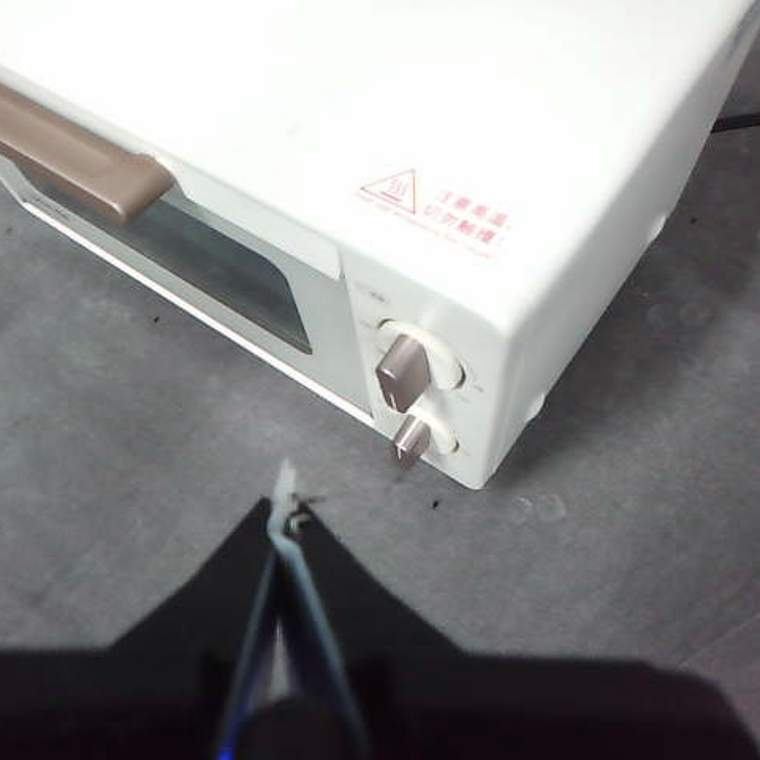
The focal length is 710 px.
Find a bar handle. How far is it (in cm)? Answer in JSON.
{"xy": [106, 178], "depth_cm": 27.0}
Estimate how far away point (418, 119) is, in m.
0.247
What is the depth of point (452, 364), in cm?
25.1
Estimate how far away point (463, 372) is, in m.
0.255
